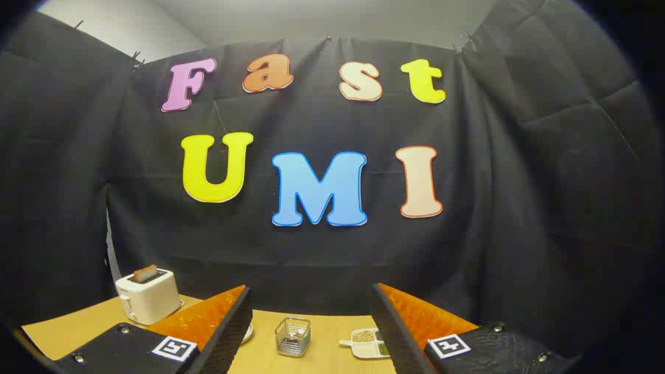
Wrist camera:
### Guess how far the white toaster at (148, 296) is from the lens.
About 47.7 cm

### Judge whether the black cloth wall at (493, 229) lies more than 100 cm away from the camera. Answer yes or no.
No

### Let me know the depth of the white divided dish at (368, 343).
About 51.8 cm

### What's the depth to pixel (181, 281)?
About 79.5 cm

